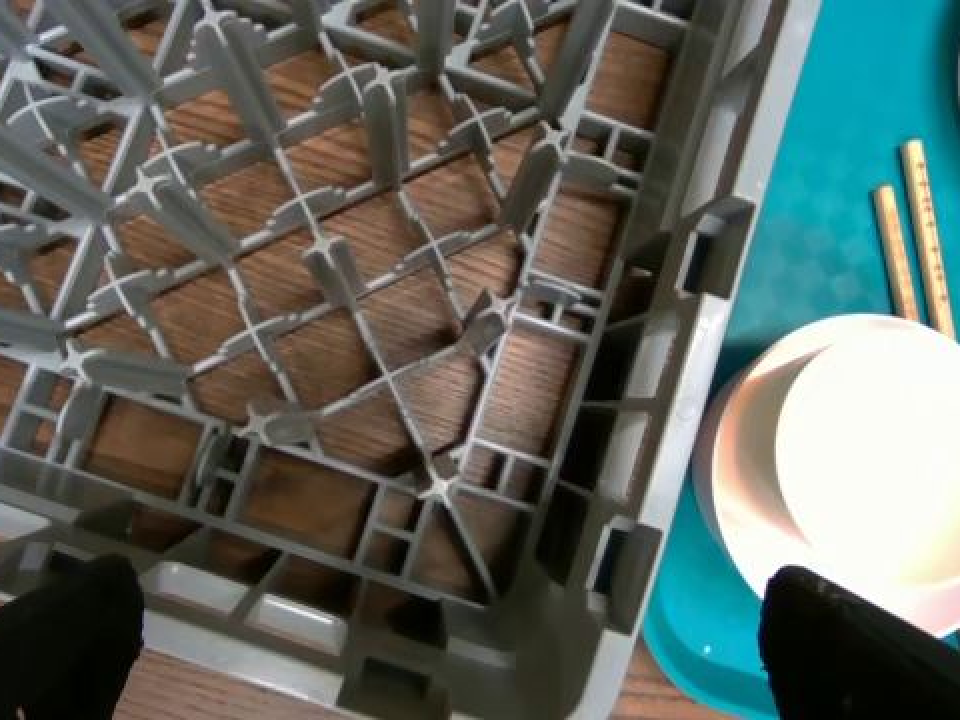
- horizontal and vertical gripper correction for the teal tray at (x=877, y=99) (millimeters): 192 right; 51 up
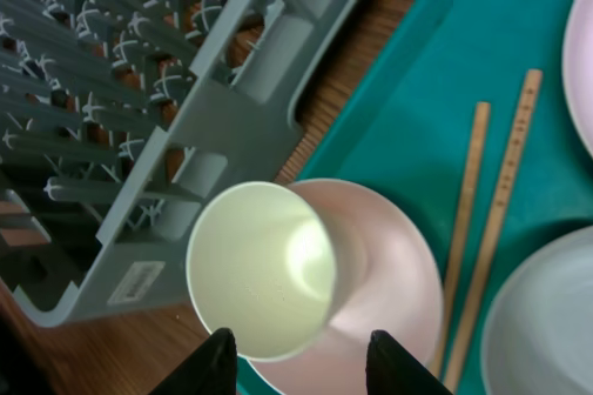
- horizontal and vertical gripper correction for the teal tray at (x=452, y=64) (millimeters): 86 right; 57 up
